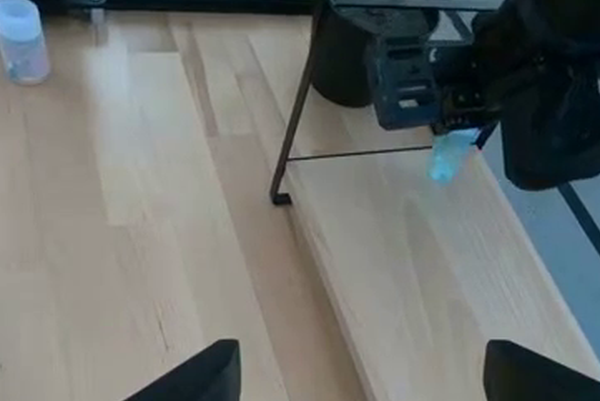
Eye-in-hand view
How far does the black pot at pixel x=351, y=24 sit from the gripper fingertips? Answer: 41.9 cm.
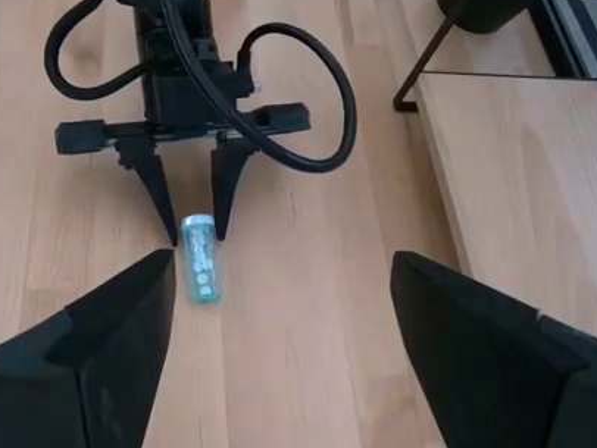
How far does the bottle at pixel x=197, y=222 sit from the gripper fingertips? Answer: 25.3 cm.
